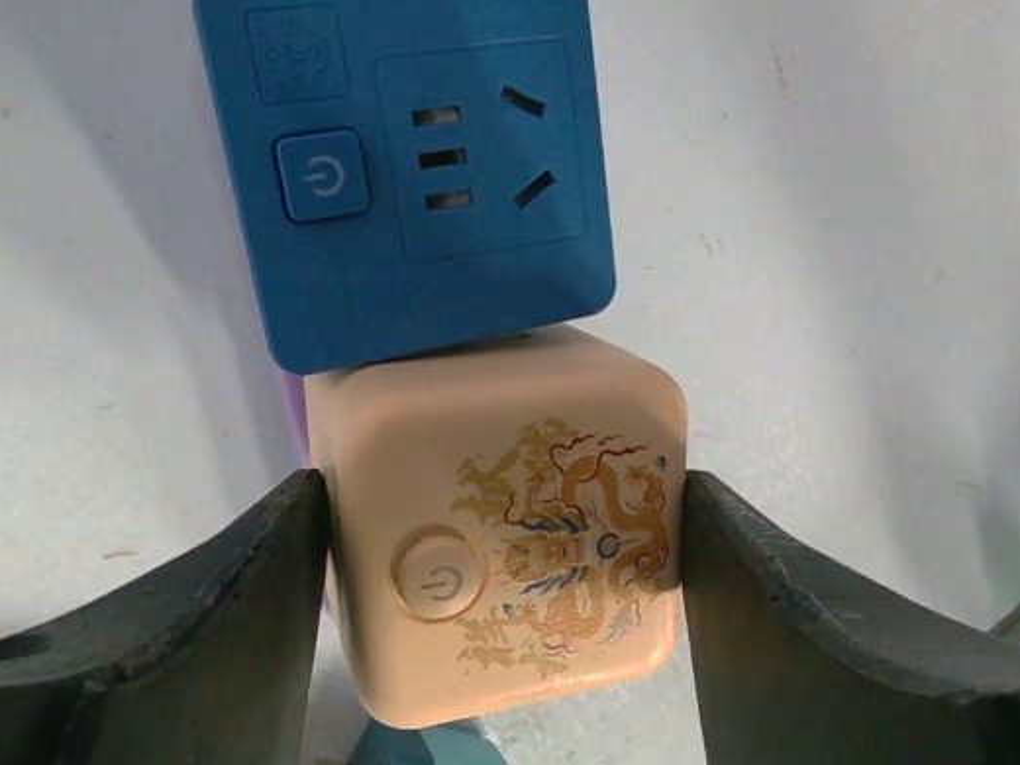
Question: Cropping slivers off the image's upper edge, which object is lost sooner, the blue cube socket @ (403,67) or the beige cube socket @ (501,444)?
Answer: The blue cube socket.

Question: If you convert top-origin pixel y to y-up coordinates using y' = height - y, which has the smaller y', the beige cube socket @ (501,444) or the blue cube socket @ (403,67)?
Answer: The beige cube socket.

